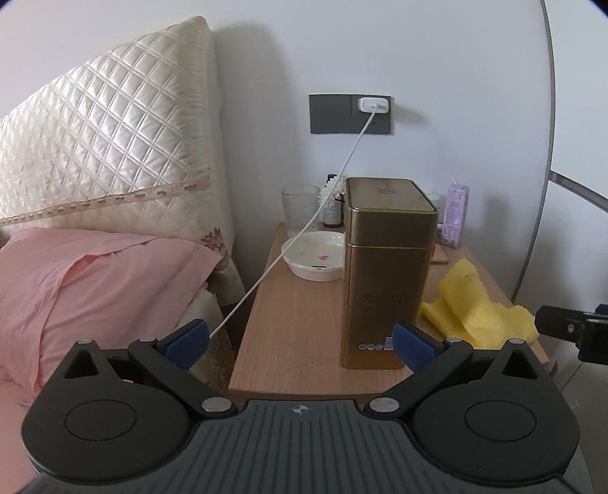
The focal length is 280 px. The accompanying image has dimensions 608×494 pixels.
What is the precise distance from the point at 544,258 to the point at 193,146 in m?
0.889

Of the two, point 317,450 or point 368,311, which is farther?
point 368,311

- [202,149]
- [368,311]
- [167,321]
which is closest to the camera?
[368,311]

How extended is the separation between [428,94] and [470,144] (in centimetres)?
15.3

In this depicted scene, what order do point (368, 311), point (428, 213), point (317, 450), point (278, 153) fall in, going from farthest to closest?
1. point (278, 153)
2. point (368, 311)
3. point (428, 213)
4. point (317, 450)

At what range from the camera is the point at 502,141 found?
52.8cm

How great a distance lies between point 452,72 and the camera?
0.473 meters

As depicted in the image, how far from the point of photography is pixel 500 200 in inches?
23.50

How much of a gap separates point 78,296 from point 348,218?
0.338 m

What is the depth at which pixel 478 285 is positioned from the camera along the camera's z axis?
1.079 ft

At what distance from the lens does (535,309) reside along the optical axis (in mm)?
602

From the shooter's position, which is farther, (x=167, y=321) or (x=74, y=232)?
(x=74, y=232)

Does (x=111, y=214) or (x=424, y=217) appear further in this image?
(x=111, y=214)

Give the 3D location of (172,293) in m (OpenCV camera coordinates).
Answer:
(-0.211, 0.064, 0.429)

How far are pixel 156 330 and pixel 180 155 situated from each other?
30.8cm

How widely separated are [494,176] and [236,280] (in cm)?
67.4

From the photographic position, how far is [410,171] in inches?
23.32

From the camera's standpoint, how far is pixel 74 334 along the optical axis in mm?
251

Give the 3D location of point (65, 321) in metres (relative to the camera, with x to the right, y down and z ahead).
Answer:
(-0.286, 0.082, 0.251)

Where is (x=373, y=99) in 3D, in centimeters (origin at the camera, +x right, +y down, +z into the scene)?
(13.6, -29.3, 47.7)

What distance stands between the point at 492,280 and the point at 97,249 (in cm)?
66.5

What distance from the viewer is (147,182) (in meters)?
0.484

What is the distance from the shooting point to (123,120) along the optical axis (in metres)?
0.434
